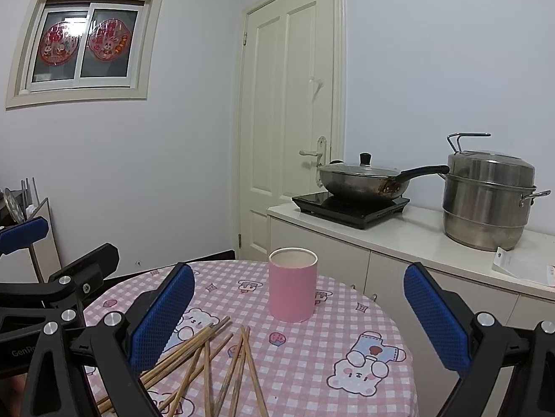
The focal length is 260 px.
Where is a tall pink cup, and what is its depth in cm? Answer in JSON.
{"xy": [298, 270], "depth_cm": 38.4}
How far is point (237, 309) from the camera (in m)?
0.429
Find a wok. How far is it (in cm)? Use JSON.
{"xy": [349, 181], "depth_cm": 77.2}
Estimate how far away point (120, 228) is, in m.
1.404
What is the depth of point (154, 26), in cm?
130.8
